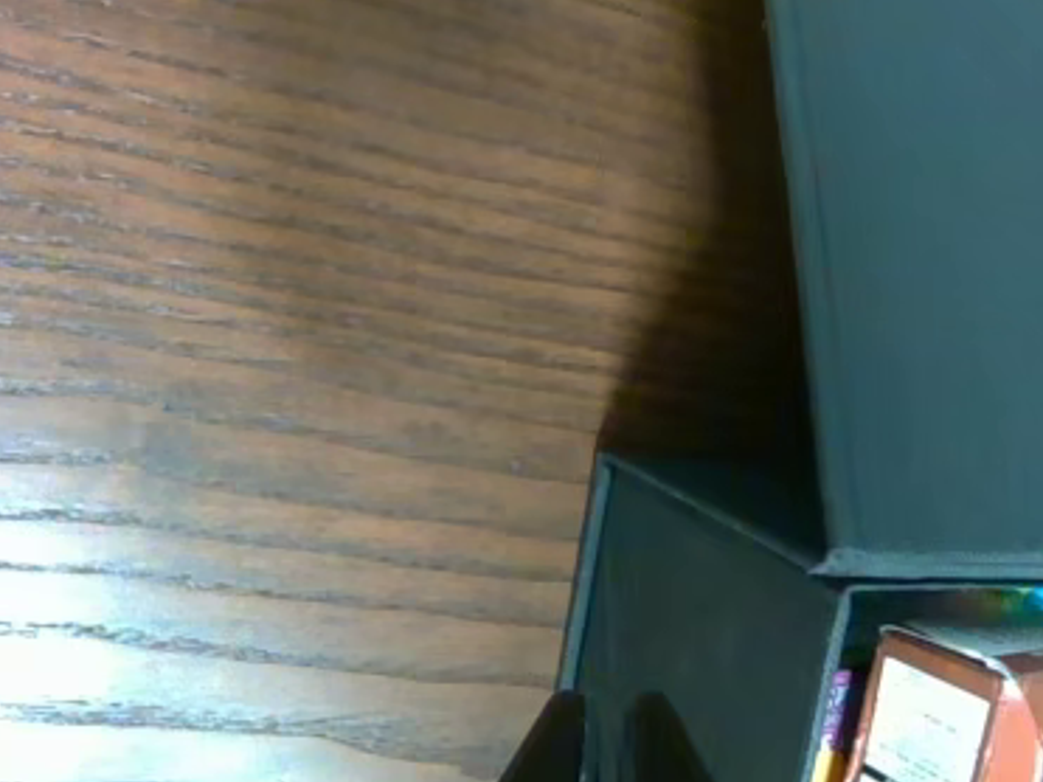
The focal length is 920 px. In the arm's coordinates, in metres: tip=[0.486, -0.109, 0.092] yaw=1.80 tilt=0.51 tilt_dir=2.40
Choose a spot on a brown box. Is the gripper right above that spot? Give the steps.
Brown box: pixel (1024, 704)
Where the gripper would land: (388, 501)
Offset right in the picture ≈ 0.078 m
Offset up in the picture ≈ -0.017 m
Picture right, in the arm's axes = (cos(yaw), sin(yaw)) = (cos(1.80), sin(1.80)) = (-0.227, 0.974)
Picture up, in the arm's axes = (-sin(yaw), cos(yaw)) = (-0.974, -0.227)
Move = offset right * picture right + offset up * picture up = 0.078 * (-0.227, 0.974) + (-0.017) * (-0.974, -0.227) = (-0.001, 0.080) m
New position = tip + move = (0.486, -0.109) + (-0.001, 0.080) = (0.485, -0.029) m
Length of the move = sqrt((-0.001)^2 + 0.080^2) = 0.080 m
Lined up (within 0.02 m)? 0.080 >= 0.02, so no
